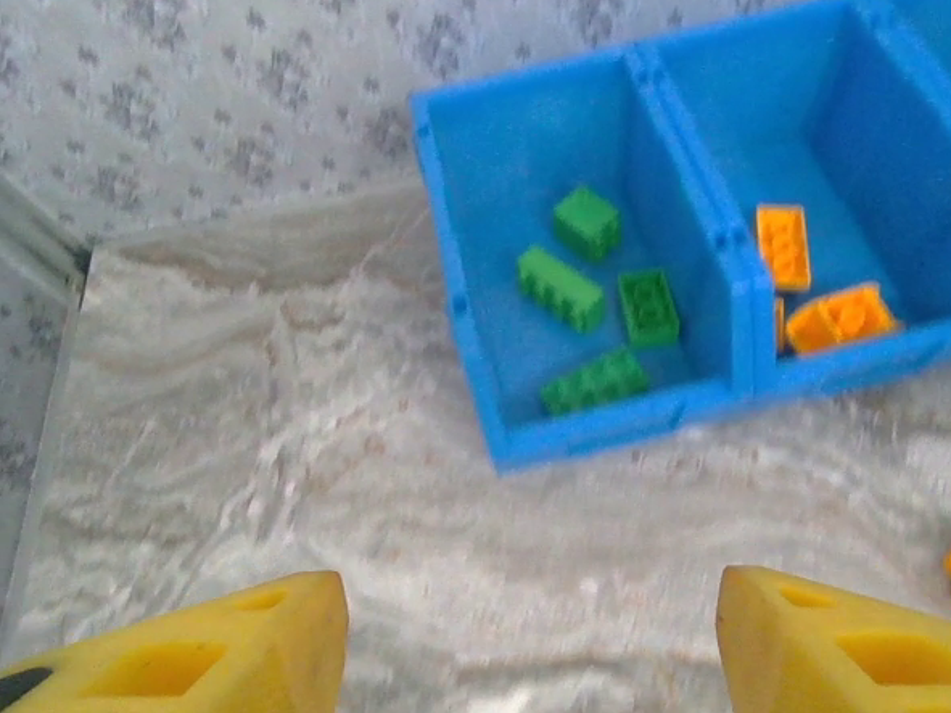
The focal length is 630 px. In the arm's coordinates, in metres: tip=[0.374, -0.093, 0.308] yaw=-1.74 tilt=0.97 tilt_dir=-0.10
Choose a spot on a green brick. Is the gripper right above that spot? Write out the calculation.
Green brick: pixel (613, 377)
Where the gripper would land: (580, 696)
Error right in the picture ≈ 0.029 m
Error up in the picture ≈ 0.180 m
Picture right, in the arm's axes = (cos(yaw), sin(yaw)) = (cos(-1.74), sin(-1.74)) = (-0.168, -0.986)
Picture up, in the arm's axes = (-sin(yaw), cos(yaw)) = (0.986, -0.168)
Move = error right × picture right + error up × picture up = 0.029 × (-0.168, -0.986) + 0.180 × (0.986, -0.168) = (0.173, -0.059) m
New position = tip + move = (0.374, -0.093) + (0.173, -0.059) = (0.547, -0.152) m
Distance to move = √(0.173² + (-0.059)²) = 0.183 m
Lined up (within 0.02 m)? 0.183 ≥ 0.02, so no
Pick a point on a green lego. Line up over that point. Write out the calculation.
Green lego: pixel (588, 224)
Where the gripper would land: (580, 696)
Error right in the picture ≈ 0.019 m
Error up in the picture ≈ 0.293 m
Picture right, in the arm's axes = (cos(yaw), sin(yaw)) = (cos(-1.74), sin(-1.74)) = (-0.168, -0.986)
Picture up, in the arm's axes = (-sin(yaw), cos(yaw)) = (0.986, -0.168)
Move = error right × picture right + error up × picture up = 0.019 × (-0.168, -0.986) + 0.293 × (0.986, -0.168) = (0.286, -0.068) m
New position = tip + move = (0.374, -0.093) + (0.286, -0.068) = (0.660, -0.161) m
Distance to move = √(0.286² + (-0.068)²) = 0.294 m
Lined up to begin with (within 0.02 m)? 0.294 ≥ 0.02, so no
